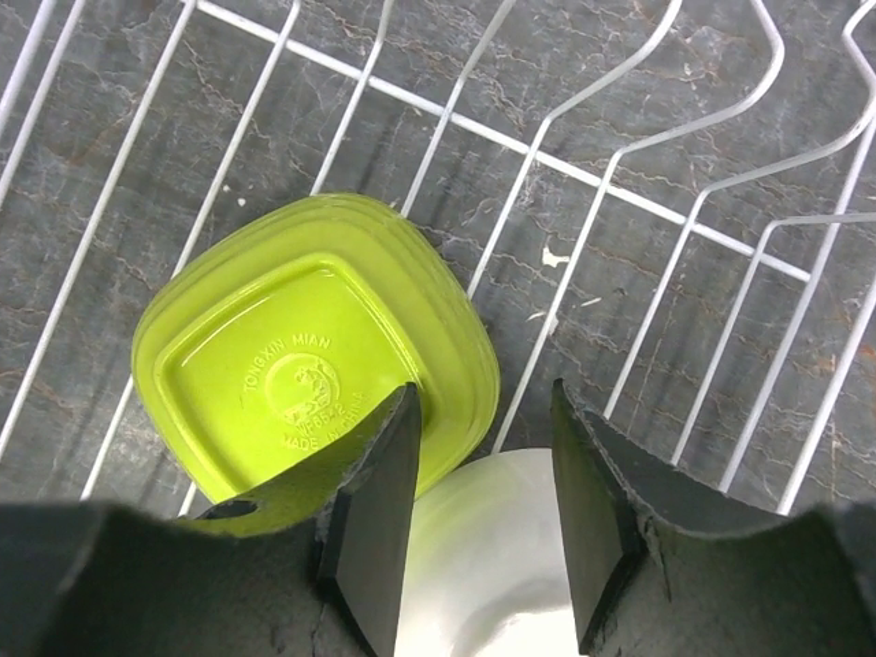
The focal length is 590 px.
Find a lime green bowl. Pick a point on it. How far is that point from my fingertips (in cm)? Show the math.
Where the fingertips would meet: at (484, 397), depth ~ 15.0 cm
Lime green bowl: at (318, 314), depth ~ 14.6 cm
Forward = object depth - fingertip depth = 14.6 - 15.0 = -0.4 cm
Right of the fingertips ~ -4.1 cm
Down from the fingertips ~ -2.1 cm
Straight-line distance = sqrt(forward**2 + right**2 + down**2) = sqrt((-0.4)**2 + (-4.1)**2 + (-2.1)**2) = 4.6 cm
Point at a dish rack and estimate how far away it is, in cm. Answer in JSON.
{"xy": [713, 236], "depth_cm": 22.7}
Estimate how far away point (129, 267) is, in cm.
21.5
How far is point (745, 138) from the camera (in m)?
0.23
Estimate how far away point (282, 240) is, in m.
0.15
